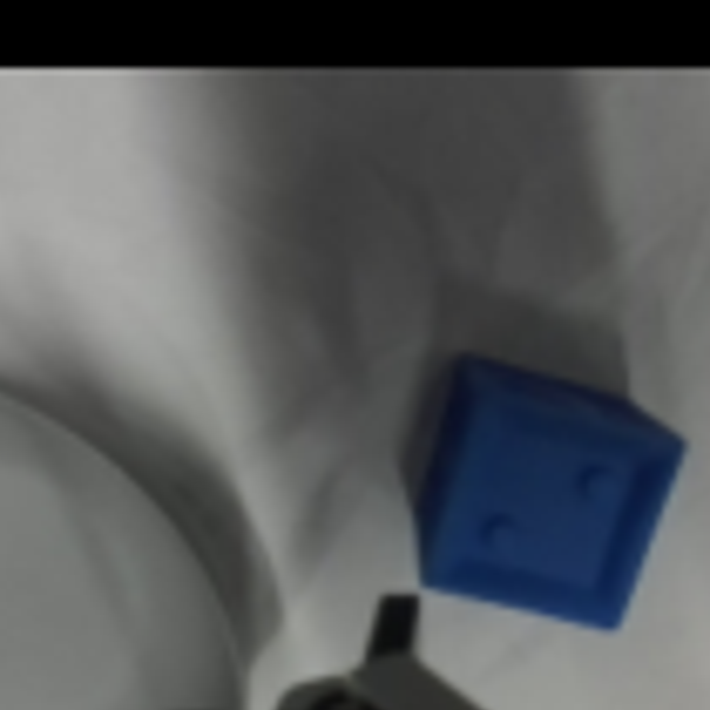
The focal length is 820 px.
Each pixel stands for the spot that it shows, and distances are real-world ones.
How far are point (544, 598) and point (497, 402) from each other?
0.179 ft

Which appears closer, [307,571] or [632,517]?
[632,517]

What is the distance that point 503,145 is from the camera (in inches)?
9.64

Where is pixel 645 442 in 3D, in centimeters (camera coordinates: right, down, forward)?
(7.4, 2.2, 20.0)

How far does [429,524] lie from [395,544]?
0.128 feet

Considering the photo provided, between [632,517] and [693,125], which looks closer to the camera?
[632,517]

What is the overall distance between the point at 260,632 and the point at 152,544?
44mm

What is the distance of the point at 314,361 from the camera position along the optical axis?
0.254 m

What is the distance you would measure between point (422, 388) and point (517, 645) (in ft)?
0.304

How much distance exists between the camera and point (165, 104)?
250 millimetres

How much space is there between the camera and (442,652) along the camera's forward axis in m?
0.260

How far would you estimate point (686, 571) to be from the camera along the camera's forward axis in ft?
0.828

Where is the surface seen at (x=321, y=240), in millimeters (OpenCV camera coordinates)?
(-9, -32, 251)

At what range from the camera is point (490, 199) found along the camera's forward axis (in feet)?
0.809

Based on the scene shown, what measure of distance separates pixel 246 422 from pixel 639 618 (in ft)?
0.470

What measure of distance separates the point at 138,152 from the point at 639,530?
0.173 m

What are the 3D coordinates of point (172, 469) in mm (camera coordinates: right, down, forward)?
(-55, 36, 260)

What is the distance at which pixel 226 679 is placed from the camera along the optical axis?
232mm

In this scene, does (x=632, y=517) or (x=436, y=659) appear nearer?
(x=632, y=517)

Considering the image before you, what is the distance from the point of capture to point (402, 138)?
0.247 m

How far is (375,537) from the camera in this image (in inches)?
10.15
